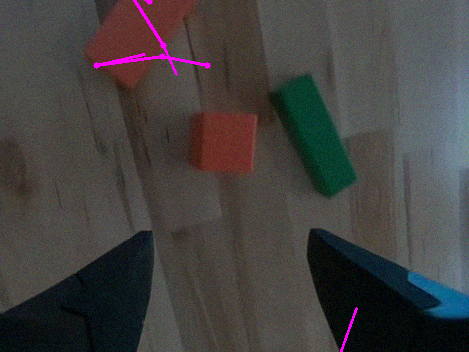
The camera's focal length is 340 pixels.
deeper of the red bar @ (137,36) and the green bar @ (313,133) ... green bar
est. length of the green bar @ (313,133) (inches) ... 3
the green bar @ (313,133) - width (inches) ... 1
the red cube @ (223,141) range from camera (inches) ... 7
